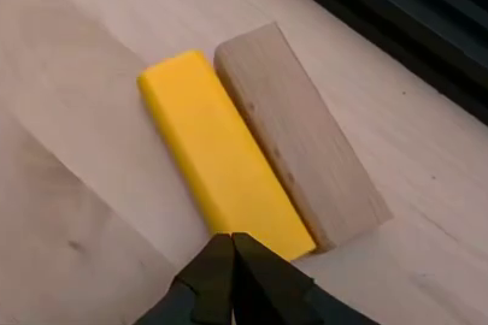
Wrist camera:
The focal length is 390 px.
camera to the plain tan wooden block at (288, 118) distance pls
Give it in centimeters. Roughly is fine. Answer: The plain tan wooden block at (288, 118) sits about 13 centimeters away.
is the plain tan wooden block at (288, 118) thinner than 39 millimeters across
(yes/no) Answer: yes
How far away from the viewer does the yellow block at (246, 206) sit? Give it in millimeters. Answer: I'd estimate 117 millimeters.
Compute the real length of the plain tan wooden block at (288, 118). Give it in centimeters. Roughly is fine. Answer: around 8 centimeters
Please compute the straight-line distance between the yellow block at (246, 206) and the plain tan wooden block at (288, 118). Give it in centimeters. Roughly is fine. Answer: That's roughly 3 centimeters.
